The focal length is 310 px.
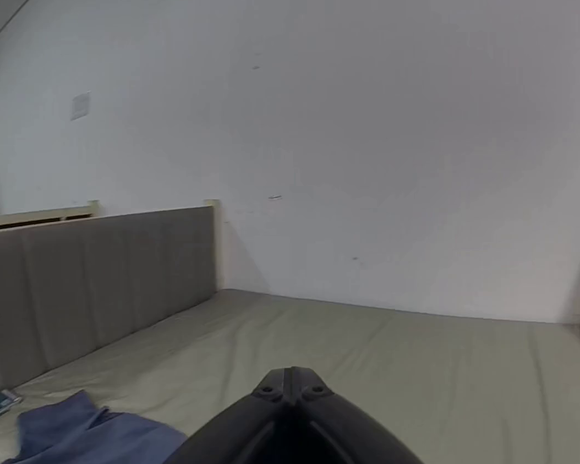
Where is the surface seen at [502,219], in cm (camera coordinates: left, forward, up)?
(-73.3, 92.2, 4.8)

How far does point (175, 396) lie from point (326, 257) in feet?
2.479

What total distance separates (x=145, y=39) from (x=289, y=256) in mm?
1379

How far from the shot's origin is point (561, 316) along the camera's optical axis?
0.854 metres

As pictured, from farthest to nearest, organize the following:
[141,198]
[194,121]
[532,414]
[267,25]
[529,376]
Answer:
[141,198] > [194,121] > [267,25] > [529,376] > [532,414]

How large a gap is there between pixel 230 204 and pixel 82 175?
3.713ft

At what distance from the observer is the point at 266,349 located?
0.792 m

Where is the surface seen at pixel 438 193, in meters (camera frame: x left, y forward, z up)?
(-0.512, 0.996, 0.136)

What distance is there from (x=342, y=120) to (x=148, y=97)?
39.27 inches

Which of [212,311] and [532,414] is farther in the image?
[212,311]

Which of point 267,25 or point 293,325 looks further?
point 267,25

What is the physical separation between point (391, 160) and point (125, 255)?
0.917 meters

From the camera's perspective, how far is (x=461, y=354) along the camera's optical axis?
2.391ft

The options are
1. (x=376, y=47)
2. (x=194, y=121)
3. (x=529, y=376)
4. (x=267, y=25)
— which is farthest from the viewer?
(x=194, y=121)

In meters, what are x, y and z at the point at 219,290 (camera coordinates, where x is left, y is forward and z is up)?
(0.296, 1.282, -0.247)

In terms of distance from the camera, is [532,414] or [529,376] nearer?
[532,414]

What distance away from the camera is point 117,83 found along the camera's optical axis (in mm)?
1465

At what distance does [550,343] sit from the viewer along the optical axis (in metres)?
0.715

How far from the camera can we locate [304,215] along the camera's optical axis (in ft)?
3.883

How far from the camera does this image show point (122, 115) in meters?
1.472

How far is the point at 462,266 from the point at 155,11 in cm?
190.2

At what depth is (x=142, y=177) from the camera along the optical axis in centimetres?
146.2

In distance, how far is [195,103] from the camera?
1.297 meters
